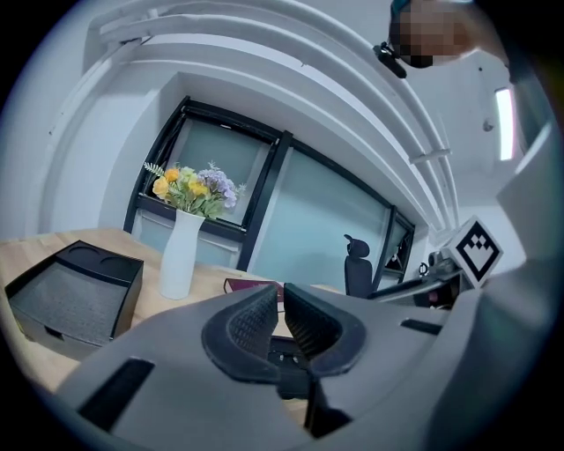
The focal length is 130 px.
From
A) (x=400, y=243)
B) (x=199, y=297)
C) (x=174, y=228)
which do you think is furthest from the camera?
(x=400, y=243)

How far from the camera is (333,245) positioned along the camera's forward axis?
4.218 ft

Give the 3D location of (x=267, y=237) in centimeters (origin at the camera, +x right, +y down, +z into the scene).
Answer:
(-11.5, 12.0, 107.2)

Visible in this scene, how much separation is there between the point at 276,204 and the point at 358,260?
0.783 metres

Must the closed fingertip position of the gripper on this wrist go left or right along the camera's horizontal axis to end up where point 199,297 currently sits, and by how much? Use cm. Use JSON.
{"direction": "left", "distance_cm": 25.4}

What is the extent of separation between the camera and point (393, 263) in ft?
6.419

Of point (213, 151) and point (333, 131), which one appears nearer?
point (333, 131)

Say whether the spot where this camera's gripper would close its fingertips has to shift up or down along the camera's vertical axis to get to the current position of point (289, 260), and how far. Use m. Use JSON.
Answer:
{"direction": "down", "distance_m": 0.279}

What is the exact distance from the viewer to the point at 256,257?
1041 mm

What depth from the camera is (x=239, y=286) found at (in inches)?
16.17

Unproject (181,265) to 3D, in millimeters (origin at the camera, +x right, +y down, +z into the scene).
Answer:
(-260, 112, 291)

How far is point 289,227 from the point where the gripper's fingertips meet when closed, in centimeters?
101.9

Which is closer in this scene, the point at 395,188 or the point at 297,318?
the point at 297,318

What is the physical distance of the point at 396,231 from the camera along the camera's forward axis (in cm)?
181.7

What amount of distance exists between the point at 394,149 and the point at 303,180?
94.0 cm

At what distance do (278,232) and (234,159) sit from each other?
712 mm

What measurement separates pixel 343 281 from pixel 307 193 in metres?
1.071

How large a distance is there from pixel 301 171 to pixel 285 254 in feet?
2.437

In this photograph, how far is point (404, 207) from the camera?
143.0 centimetres

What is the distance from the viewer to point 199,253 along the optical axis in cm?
88.2

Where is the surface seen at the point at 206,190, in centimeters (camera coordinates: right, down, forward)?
(-20.4, -8.8, 33.0)

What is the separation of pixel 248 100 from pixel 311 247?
1293mm

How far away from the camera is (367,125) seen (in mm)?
830

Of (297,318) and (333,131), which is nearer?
(297,318)

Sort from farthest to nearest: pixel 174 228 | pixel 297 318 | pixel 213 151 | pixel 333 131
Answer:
pixel 213 151, pixel 333 131, pixel 174 228, pixel 297 318

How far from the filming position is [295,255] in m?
1.159

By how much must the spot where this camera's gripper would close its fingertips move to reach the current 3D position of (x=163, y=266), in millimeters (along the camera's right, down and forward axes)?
(-316, 61, 161)
